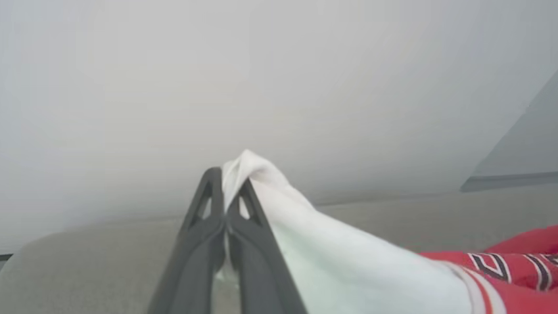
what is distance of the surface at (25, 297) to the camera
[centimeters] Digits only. 37.7
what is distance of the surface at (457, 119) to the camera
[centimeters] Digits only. 64.7
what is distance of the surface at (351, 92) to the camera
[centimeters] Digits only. 54.0
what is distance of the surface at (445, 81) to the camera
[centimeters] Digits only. 56.2
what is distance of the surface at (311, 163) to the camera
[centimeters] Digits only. 67.0
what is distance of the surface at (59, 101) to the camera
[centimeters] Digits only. 41.5
